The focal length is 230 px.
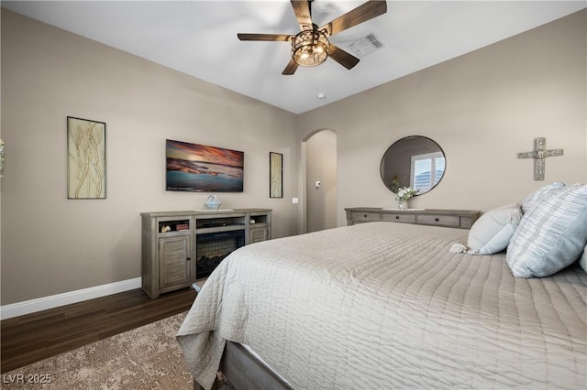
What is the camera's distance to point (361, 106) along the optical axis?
3896 millimetres

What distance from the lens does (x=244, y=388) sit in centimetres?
108

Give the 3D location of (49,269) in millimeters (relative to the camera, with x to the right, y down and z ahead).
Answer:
(-2452, 753, 2326)

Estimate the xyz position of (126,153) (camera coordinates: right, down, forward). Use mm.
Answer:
(-2023, -504, 2793)

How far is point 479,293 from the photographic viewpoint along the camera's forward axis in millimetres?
718

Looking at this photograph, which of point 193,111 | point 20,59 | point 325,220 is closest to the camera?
point 20,59

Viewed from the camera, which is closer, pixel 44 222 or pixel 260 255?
pixel 260 255

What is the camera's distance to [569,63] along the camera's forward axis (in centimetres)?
230

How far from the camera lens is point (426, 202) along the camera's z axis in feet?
10.5

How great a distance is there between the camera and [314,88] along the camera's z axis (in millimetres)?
3756

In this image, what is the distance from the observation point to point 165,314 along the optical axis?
219cm

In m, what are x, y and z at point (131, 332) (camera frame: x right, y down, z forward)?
(-1.30, 1.11, 1.86)

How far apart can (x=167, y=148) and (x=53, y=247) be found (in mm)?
1571

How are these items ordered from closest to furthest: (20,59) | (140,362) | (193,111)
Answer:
(140,362)
(20,59)
(193,111)

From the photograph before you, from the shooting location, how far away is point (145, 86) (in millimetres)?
2951

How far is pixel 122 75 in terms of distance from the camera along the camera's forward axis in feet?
9.12

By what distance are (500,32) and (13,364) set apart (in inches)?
202

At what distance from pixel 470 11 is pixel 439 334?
3.00 metres

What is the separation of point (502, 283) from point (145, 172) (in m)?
3.43

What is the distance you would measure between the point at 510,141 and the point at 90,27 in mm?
4719

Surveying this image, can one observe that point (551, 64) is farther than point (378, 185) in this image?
No

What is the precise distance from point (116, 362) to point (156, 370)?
1.04ft

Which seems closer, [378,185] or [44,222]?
[44,222]
